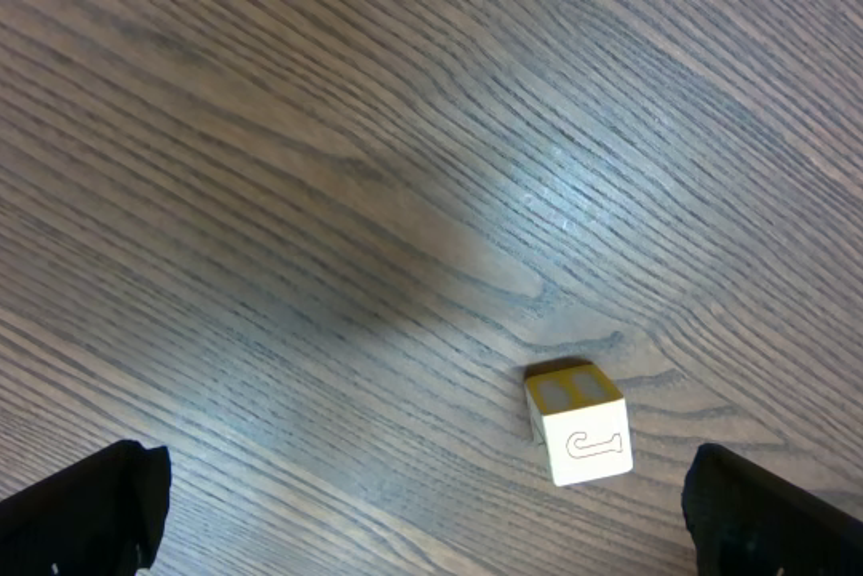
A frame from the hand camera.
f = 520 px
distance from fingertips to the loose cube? 10.8 centimetres
